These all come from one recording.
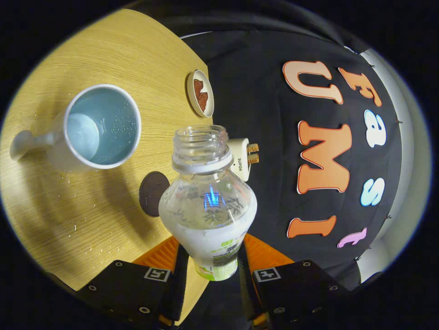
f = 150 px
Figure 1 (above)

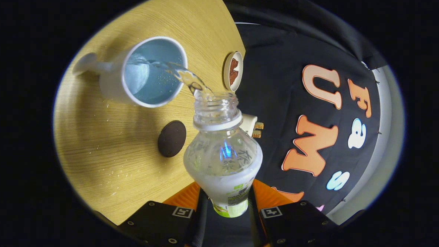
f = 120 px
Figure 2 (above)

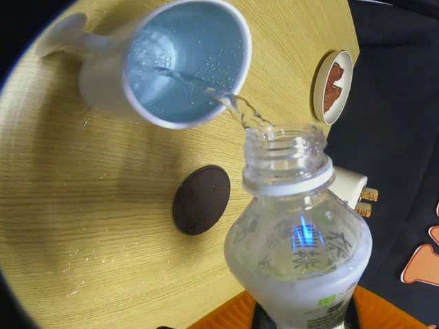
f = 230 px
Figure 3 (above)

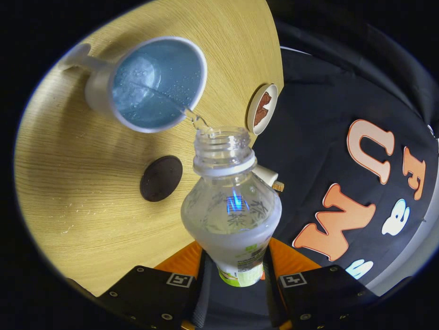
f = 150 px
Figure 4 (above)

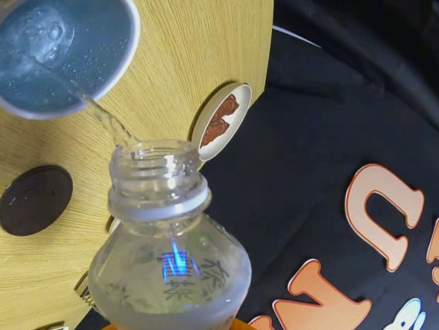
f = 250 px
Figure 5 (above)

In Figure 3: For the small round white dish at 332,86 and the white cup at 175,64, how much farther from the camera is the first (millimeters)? 253
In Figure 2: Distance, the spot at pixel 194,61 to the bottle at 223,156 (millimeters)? 332
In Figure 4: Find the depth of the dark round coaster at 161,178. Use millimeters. 316
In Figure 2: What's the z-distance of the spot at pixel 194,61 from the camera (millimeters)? 302
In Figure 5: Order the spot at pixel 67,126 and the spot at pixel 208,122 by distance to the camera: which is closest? spot at pixel 67,126
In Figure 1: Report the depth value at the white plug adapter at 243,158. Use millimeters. 406
